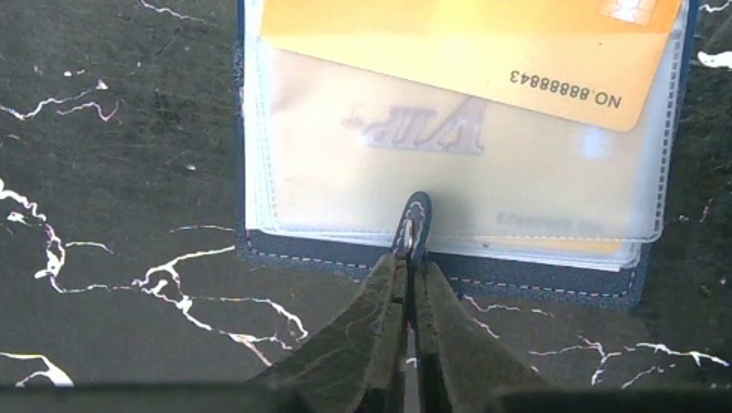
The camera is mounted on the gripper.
The camera is separated from the surface at [290, 122] by 15.5 cm.
Of the surface at [427, 75] and the surface at [161, 297], the camera is closer to the surface at [427, 75].
Relative to the camera, the surface at [640, 24] sits at a depth of 12.9 cm.
Seen from the camera, the surface at [21, 122] lies at a depth of 17.4 cm.
Measured from the camera, the surface at [2, 106] is 17.3 cm away.
